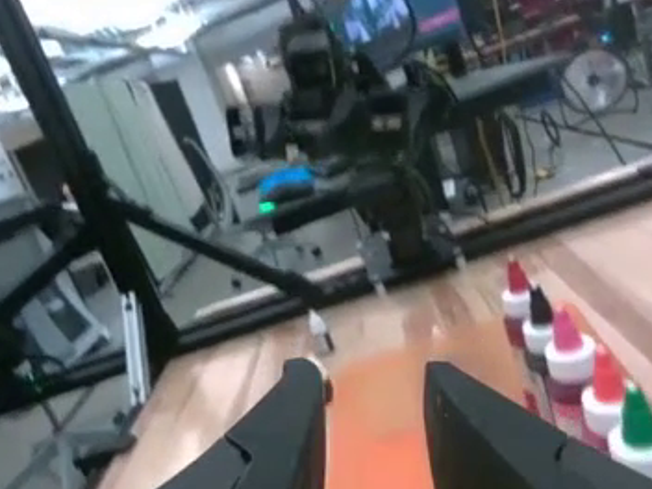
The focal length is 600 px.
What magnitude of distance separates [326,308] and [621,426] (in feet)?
1.850

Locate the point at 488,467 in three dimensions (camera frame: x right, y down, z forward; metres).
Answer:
(0.020, 0.028, 0.074)

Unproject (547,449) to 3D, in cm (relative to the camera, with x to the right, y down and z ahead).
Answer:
(2.6, 2.4, 7.1)

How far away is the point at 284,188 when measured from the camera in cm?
132.9

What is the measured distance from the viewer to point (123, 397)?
2.462 feet

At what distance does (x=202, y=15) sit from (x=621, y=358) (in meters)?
4.817

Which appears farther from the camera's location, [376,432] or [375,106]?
[375,106]

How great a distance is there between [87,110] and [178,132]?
0.700m

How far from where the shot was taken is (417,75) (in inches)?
35.28

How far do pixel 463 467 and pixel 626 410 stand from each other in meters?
0.194

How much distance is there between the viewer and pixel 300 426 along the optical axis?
0.077m

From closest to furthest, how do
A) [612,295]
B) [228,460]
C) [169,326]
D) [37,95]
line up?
1. [228,460]
2. [612,295]
3. [37,95]
4. [169,326]

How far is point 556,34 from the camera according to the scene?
14.940ft

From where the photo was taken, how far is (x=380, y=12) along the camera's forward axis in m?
1.346

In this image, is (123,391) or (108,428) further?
(123,391)

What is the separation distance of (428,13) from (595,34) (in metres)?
3.900

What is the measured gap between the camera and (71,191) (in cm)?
76.2

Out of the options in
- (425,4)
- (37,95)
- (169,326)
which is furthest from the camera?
(425,4)

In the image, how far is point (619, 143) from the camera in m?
3.939

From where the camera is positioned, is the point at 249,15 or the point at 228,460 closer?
the point at 228,460

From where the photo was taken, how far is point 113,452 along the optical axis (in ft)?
2.004

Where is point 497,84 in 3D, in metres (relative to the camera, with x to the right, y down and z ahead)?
(0.360, -0.335, 1.293)

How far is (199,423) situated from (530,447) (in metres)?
0.588
